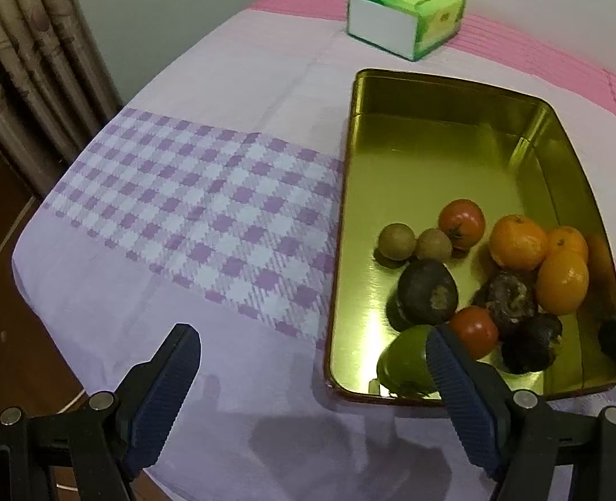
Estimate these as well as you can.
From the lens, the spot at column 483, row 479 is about 5.9 inches away.
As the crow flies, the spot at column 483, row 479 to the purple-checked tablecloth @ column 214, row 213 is 9.7 inches.
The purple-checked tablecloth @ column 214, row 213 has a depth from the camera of 9.6 inches.
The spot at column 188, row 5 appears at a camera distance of 23.4 inches.
